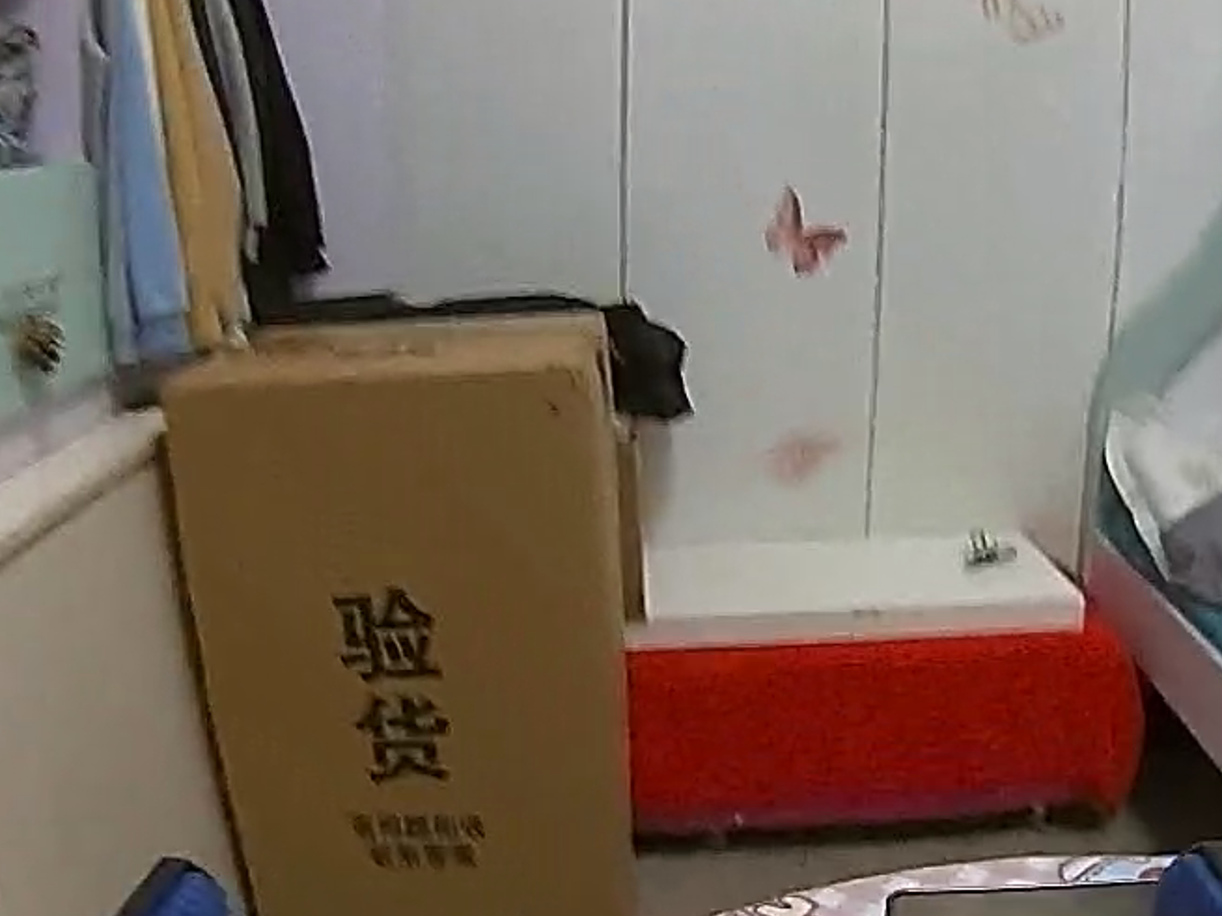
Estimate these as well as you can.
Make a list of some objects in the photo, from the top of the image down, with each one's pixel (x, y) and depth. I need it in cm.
1. black garment: [646, 357]; 153.0 cm
2. red storage bench: [969, 724]; 160.2 cm

